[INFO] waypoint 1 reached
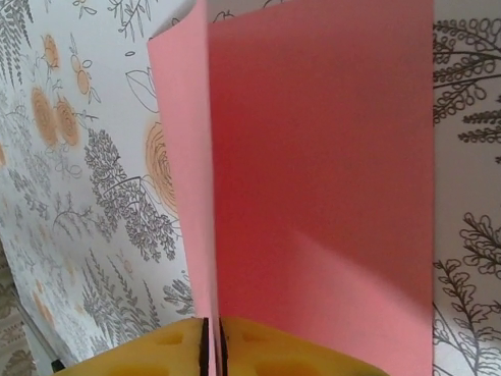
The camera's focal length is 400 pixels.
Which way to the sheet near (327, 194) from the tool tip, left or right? right
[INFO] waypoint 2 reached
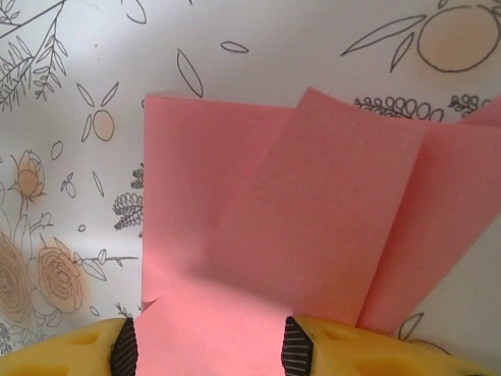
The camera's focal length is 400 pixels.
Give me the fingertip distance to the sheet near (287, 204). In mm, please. 36
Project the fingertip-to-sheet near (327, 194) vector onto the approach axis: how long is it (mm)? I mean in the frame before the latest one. 20
